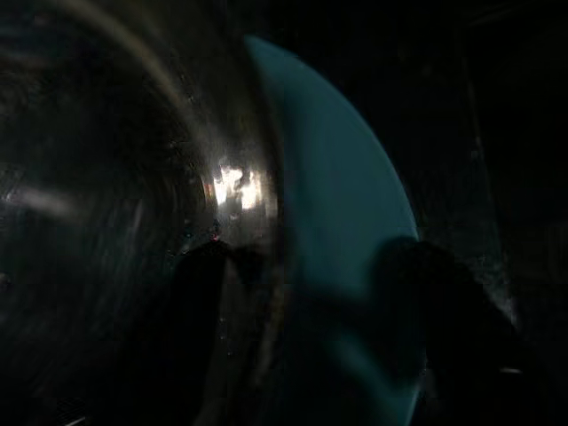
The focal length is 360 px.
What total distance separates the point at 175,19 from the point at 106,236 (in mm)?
66

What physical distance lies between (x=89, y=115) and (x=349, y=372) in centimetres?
11.1

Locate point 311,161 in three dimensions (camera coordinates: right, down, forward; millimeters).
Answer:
(8, -14, 104)

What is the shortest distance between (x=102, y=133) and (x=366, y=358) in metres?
0.105

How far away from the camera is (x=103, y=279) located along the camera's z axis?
0.107 metres

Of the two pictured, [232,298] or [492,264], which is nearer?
[232,298]

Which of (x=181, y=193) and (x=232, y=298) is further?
(x=181, y=193)

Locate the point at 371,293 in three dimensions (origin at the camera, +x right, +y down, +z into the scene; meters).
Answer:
(0.028, 0.026, 0.113)

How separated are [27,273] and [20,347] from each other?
21mm

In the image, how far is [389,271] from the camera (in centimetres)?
10.2

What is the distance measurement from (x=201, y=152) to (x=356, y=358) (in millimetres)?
78

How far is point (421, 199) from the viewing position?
0.413 ft

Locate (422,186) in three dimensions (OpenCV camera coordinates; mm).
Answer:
(49, -9, 127)

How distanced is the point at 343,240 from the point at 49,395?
0.309 feet

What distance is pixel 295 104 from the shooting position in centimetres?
10.3

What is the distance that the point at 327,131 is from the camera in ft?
0.345

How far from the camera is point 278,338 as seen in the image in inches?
3.50

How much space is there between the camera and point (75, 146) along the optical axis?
0.358 feet

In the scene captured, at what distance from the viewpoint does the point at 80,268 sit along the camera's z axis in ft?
0.353

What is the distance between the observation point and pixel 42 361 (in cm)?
10.3
